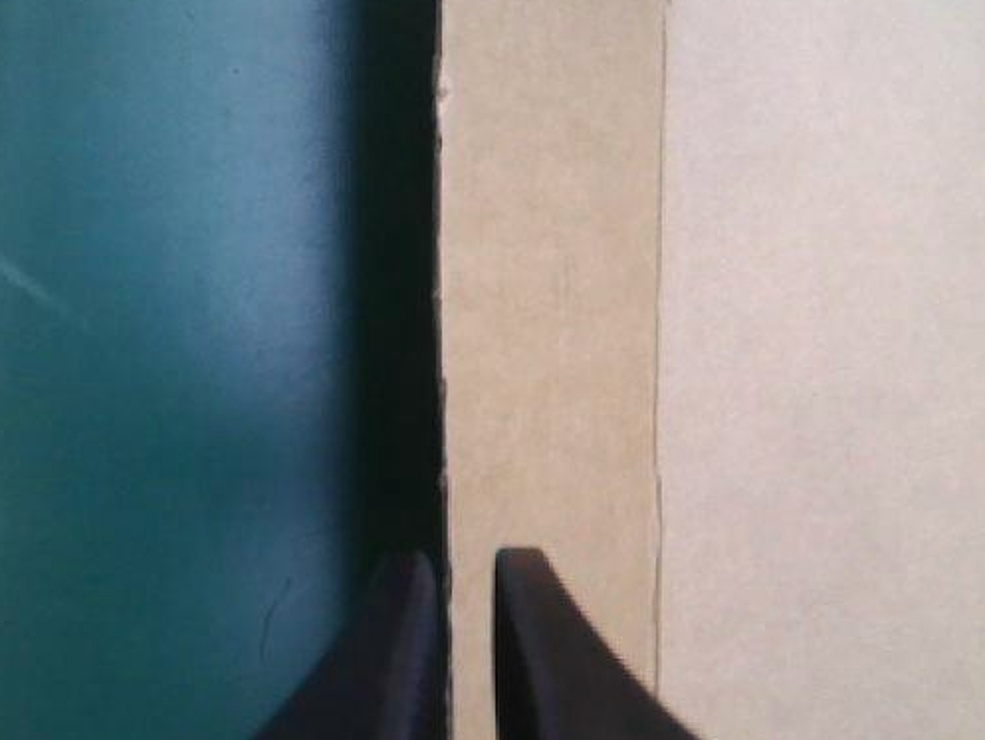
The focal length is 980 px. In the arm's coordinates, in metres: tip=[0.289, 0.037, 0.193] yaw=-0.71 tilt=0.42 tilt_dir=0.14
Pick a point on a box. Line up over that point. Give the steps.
Box: at (821, 336)
Where the gripper would land: (320, 474)
Gap right in the picture ≈ 0.143 m
Gap up in the picture ≈ 0.029 m
Picture right, in the arm's axes = (cos(yaw), sin(yaw)) = (cos(-0.71), sin(-0.71)) = (0.758, -0.652)
Picture up, in the arm's axes = (-sin(yaw), cos(yaw)) = (0.652, 0.758)
Move = gap right * picture right + gap up * picture up = 0.143 * (0.758, -0.652) + 0.029 * (0.652, 0.758) = (0.127, -0.071) m
Goal = tip + move = (0.289, 0.037) + (0.127, -0.071) = (0.416, -0.034) m
Distance to move = sqrt(0.127^2 + (-0.071)^2) = 0.145 m
Already lined up (within 0.02 m)? 0.145 >= 0.02, so no
